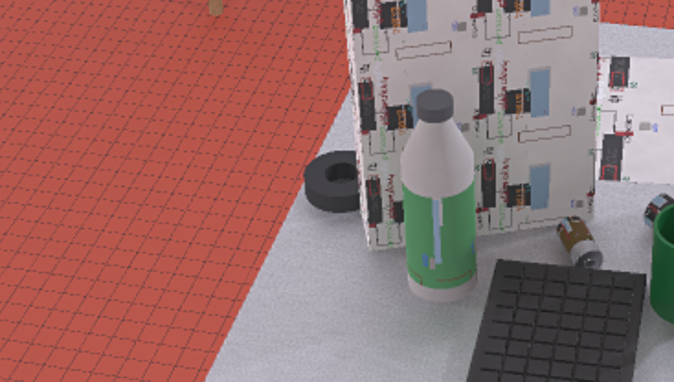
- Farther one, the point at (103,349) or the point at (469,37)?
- The point at (103,349)
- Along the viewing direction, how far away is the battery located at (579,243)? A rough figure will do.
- 1.4 m
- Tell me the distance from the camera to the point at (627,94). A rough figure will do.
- 1.6 m
